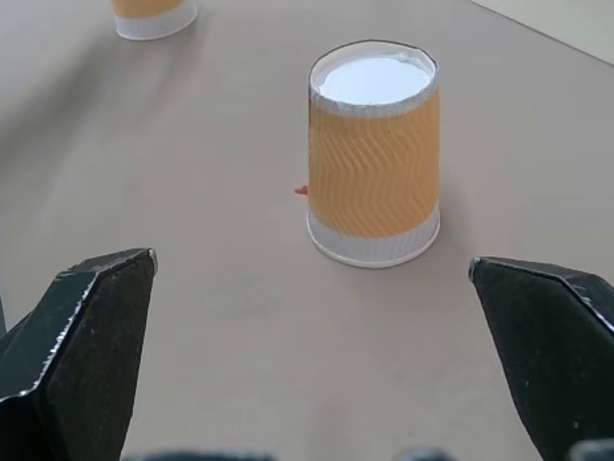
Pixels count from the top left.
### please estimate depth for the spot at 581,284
78 millimetres

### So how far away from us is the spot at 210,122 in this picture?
350 millimetres

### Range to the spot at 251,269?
262 millimetres

